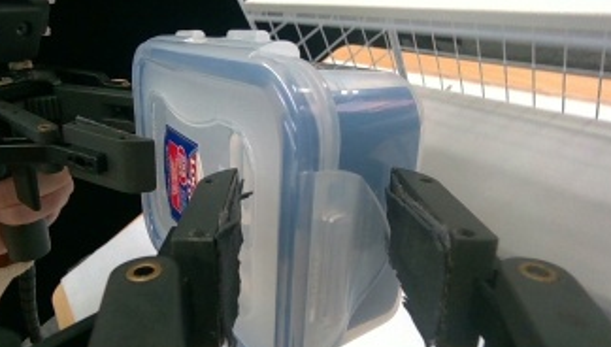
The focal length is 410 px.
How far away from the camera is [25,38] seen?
0.214 meters

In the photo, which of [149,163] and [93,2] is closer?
[149,163]

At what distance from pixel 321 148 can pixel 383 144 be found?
0.84 inches

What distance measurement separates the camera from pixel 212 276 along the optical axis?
71 mm

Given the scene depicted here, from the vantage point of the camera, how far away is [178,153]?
0.573ft

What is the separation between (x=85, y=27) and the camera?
97.9 cm

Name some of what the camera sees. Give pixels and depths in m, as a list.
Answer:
- white shelf (542, 187): 0.331 m

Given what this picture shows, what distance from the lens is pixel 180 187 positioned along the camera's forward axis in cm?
17.8

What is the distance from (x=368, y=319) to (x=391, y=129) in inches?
2.29

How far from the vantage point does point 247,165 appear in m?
0.108

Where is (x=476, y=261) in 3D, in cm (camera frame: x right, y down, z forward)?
(3.0, 1.5, 7.4)

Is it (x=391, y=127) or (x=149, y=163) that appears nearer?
(x=391, y=127)

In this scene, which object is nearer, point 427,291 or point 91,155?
point 427,291

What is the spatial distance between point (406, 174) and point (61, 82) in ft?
0.713

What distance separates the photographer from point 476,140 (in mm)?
393

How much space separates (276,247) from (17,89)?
18.5 centimetres

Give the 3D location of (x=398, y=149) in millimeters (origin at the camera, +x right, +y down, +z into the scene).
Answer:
(24, -6, 108)

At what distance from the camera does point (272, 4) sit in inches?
12.39
